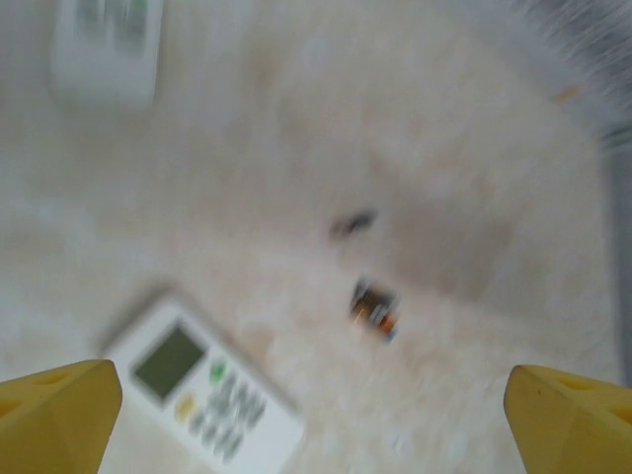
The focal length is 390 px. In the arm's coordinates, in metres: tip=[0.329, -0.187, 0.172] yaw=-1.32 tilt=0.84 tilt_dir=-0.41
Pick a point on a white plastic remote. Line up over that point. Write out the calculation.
White plastic remote: pixel (104, 54)
Going straight down, the gripper lands at: (156, 338)
Error right in the picture: about -0.043 m
Error up in the picture: about 0.162 m
Picture right, in the arm's axes = (cos(yaw), sin(yaw)) = (cos(-1.32), sin(-1.32)) = (0.248, -0.969)
Picture up, in the arm's axes = (-sin(yaw), cos(yaw)) = (0.969, 0.248)
Move = error right * picture right + error up * picture up = -0.043 * (0.248, -0.969) + 0.162 * (0.969, 0.248) = (0.146, 0.082) m
Target = tip + move = (0.329, -0.187) + (0.146, 0.082) = (0.475, -0.105) m
Distance to move = sqrt(0.146^2 + 0.082^2) = 0.167 m
Lined up before the move (within 0.02 m)? 0.167 >= 0.02, so no
